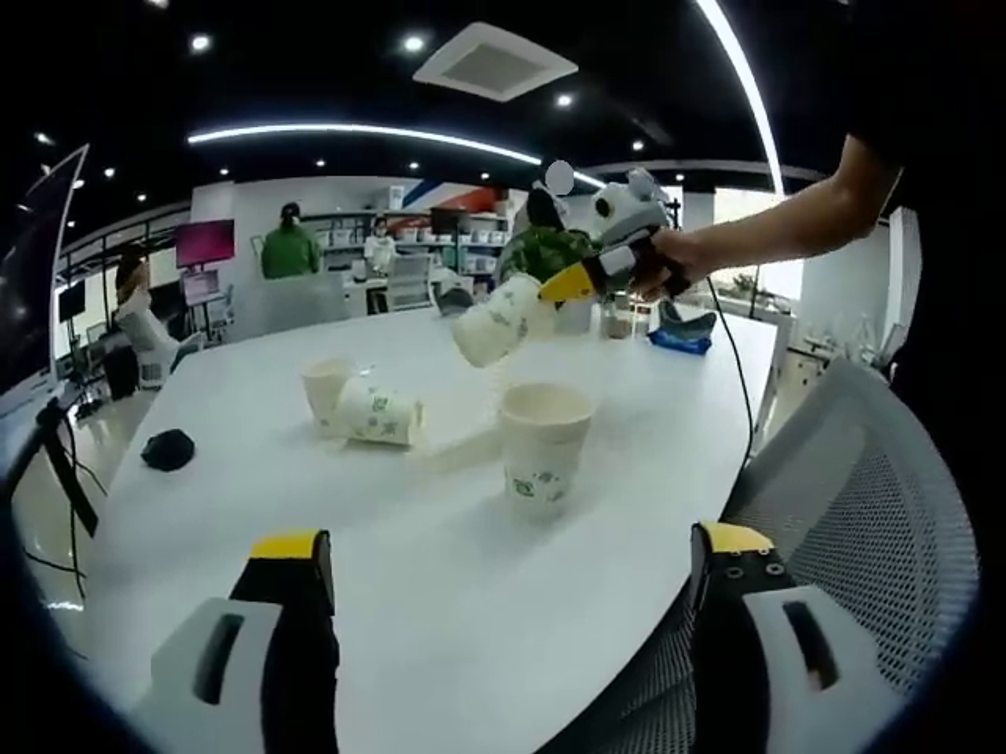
Looking at the picture, what's the actual width of the paper cup at pixel (539, 486) (inches)? Digits only.
2.3
Longest visible extent of the paper cup at pixel (539, 486) (inches)? Digits only.
4.2
Estimate the camera's range to the paper cup at pixel (539, 486). Report lengths in inches. Digits only.
9.5
